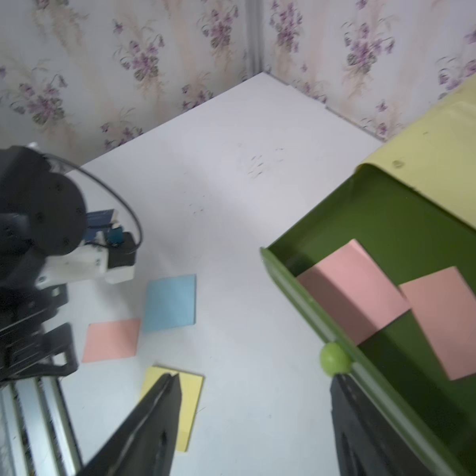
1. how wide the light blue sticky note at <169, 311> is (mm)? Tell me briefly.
Maybe 78 mm.
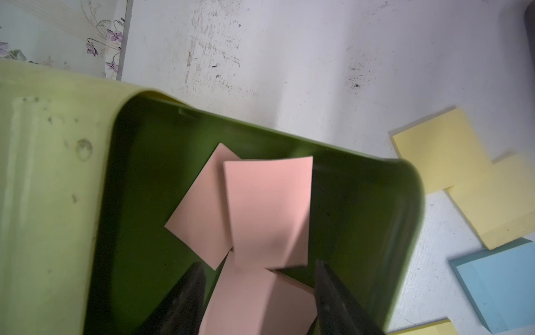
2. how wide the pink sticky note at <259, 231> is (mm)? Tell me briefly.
Maybe 55 mm.
